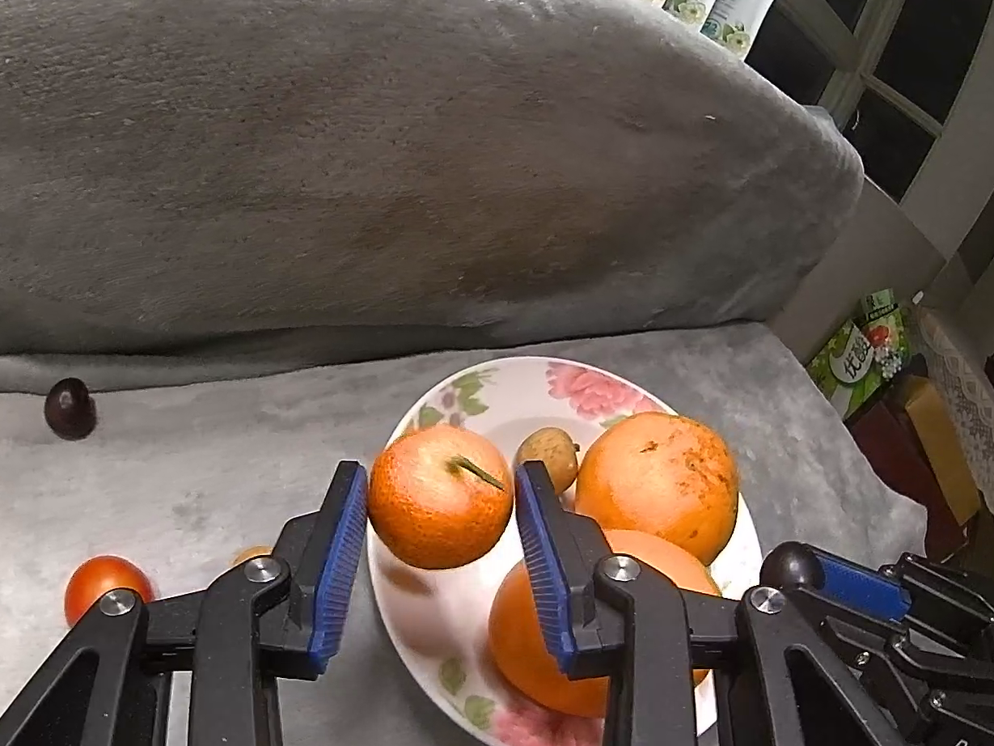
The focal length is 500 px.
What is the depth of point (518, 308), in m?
0.263
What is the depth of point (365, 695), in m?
0.136
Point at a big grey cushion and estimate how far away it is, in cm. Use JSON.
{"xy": [290, 133], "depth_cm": 13.9}
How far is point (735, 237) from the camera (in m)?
0.293
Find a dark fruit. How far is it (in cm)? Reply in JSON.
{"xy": [69, 409], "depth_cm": 15.7}
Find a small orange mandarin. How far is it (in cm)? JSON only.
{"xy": [440, 507], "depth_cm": 10.6}
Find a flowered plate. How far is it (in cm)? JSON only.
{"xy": [432, 643], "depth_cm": 13.5}
